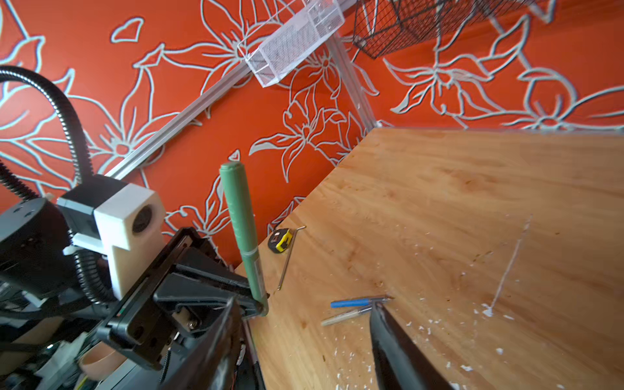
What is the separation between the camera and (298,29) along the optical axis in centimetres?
54.4

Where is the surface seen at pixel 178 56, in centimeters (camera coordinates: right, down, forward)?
(-33.4, -32.6, 57.6)

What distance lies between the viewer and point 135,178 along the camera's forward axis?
594mm

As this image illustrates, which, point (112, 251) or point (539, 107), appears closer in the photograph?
point (112, 251)

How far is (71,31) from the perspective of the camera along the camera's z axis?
482mm

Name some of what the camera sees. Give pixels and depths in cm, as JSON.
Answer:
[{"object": "blue pen", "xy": [357, 301], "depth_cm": 40.9}, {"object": "beige pen", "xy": [344, 316], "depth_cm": 40.5}, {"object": "hex key", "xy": [288, 259], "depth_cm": 61.2}]

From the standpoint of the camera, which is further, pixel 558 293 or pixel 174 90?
pixel 174 90

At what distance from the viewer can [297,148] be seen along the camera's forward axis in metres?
0.784

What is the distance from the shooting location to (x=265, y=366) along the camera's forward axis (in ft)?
1.419

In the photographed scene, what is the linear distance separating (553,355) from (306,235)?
0.479 metres

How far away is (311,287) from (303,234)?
0.573ft

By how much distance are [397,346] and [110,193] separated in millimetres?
179

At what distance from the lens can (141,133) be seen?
57.8 centimetres

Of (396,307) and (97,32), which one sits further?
(97,32)

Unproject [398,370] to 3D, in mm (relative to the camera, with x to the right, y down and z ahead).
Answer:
(29, 52, 66)

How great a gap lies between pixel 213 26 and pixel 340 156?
566 millimetres

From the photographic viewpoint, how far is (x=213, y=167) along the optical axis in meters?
0.673

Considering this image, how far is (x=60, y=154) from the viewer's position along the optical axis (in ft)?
1.706
